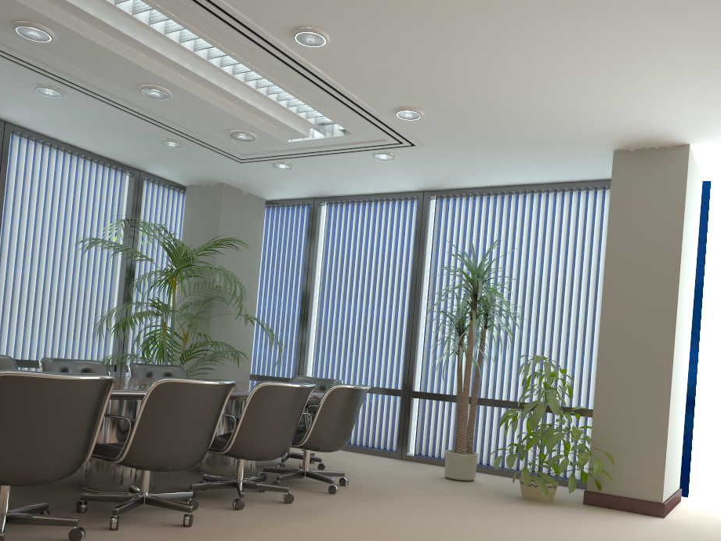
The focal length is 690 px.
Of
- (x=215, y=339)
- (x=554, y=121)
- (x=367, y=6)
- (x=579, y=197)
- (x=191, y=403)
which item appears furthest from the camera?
(x=215, y=339)

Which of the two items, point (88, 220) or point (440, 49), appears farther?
point (88, 220)

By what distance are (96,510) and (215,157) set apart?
424 centimetres

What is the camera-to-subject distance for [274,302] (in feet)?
29.6

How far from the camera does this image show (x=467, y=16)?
13.5 ft

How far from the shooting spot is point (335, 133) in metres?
6.38

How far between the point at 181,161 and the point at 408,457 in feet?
13.4

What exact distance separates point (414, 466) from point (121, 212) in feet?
14.4

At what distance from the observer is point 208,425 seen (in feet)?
13.2

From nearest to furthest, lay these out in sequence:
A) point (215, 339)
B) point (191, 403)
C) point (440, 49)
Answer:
point (191, 403) → point (440, 49) → point (215, 339)

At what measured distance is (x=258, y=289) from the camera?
9.17 m

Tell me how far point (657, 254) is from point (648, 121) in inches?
42.5

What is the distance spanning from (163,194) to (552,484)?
5784mm

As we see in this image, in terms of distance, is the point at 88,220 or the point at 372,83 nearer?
the point at 372,83

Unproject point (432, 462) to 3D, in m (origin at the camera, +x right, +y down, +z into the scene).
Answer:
(0.79, 2.08, 7.33)

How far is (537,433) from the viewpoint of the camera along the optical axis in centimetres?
567

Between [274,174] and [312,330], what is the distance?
6.47 ft

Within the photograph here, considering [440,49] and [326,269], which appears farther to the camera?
[326,269]

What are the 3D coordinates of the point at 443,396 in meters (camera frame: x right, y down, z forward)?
(0.90, 1.37, 7.43)

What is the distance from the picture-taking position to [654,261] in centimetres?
572

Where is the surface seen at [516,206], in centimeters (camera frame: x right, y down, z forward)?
(168, -68, 750)

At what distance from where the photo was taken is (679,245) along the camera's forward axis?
564cm

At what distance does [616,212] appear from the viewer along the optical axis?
19.5 ft
